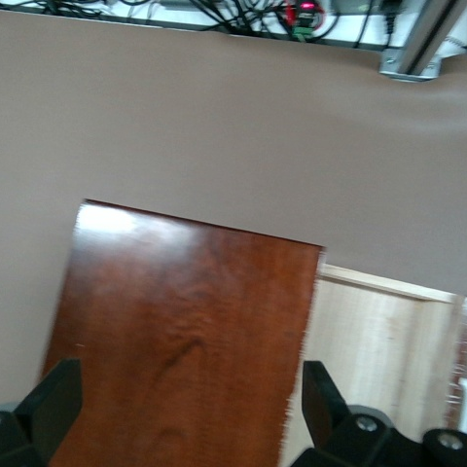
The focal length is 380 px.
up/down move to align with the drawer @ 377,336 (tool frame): 0.071 m down
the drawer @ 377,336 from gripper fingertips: 0.325 m
